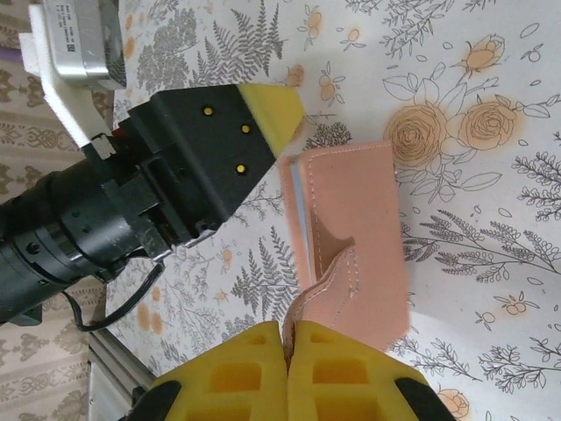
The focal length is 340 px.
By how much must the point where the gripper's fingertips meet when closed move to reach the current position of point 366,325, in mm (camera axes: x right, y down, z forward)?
(42, 23, 81)

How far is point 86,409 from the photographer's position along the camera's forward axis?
0.66 m

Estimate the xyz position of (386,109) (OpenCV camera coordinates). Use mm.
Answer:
(68, -67, 227)

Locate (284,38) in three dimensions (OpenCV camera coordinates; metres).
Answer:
(0.001, -0.146, 0.290)

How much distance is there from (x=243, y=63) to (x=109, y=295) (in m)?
0.46

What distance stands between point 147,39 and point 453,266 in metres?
0.48

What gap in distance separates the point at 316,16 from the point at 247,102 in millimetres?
166

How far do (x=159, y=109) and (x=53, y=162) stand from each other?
553 mm

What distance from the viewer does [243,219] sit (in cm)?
32.8

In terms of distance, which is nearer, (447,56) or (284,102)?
(284,102)

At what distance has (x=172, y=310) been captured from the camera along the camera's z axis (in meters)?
0.42

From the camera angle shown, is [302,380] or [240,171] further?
[240,171]

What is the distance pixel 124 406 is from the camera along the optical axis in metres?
0.53

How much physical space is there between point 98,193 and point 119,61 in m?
0.07

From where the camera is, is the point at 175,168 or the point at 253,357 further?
the point at 175,168

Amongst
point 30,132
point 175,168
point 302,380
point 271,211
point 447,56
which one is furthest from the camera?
point 30,132

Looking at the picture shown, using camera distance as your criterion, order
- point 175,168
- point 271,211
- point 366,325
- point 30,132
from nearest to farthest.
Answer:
1. point 175,168
2. point 366,325
3. point 271,211
4. point 30,132

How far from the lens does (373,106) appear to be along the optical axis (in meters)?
0.23

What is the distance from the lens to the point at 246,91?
14.4 centimetres

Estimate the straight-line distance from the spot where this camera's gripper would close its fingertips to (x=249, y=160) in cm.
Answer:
8.0

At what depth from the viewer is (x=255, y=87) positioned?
0.15m

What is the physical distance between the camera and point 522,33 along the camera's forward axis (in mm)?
174

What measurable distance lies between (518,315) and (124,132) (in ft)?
0.72

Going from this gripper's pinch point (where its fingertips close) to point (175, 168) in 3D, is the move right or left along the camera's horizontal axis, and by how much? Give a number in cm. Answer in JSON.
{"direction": "left", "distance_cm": 4.7}

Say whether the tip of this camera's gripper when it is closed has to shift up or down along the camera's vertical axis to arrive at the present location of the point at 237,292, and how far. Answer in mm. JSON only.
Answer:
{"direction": "down", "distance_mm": 45}

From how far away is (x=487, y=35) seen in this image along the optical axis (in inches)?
7.29

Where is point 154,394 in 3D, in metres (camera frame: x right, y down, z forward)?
(-0.023, 0.032, 0.060)
